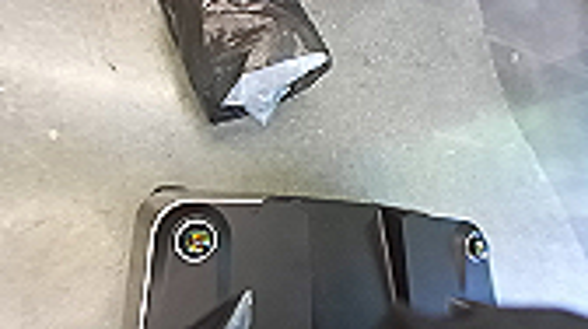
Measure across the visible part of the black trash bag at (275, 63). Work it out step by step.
Physical size ≈ 28.8 cm
Edge pixels: (187, 63), (330, 63)
Apparent size = 330 − 187 = 143 px
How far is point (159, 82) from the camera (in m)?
0.710
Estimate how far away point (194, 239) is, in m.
0.409
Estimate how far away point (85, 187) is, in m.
0.633
